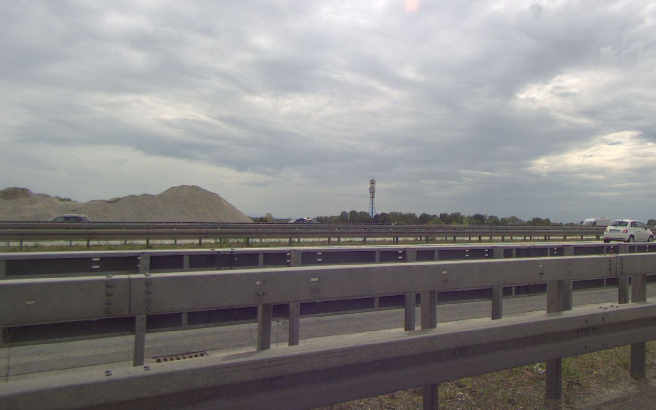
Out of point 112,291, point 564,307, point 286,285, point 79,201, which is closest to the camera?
point 564,307

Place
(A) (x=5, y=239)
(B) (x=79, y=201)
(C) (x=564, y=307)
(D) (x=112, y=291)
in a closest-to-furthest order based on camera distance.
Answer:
(C) (x=564, y=307) < (D) (x=112, y=291) < (A) (x=5, y=239) < (B) (x=79, y=201)

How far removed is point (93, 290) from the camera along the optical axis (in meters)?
8.50

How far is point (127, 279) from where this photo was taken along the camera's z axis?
12.6ft

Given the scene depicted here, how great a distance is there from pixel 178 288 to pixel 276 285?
1803 millimetres

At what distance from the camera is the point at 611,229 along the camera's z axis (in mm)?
26746

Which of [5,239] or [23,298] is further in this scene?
[5,239]

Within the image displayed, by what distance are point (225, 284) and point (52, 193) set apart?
8162cm

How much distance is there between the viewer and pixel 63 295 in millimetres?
8165

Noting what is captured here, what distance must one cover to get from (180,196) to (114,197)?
9935 mm

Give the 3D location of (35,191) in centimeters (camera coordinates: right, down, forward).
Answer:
(-4637, -212, 7863)

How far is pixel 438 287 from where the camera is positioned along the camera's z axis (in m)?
3.30

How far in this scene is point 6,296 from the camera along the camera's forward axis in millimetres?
7831

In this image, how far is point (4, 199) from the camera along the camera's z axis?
7463 centimetres

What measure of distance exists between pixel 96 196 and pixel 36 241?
64749 mm

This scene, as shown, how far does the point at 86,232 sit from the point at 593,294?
1631cm

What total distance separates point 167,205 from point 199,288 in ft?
242

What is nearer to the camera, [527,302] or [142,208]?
[527,302]

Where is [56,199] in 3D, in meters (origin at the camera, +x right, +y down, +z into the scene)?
(-43.04, -0.91, 78.32)

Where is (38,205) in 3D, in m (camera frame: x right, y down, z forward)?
(-41.55, 0.09, 71.20)

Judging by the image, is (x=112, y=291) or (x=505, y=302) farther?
(x=112, y=291)

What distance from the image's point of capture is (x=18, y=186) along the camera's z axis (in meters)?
77.1

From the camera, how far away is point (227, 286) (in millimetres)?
9142
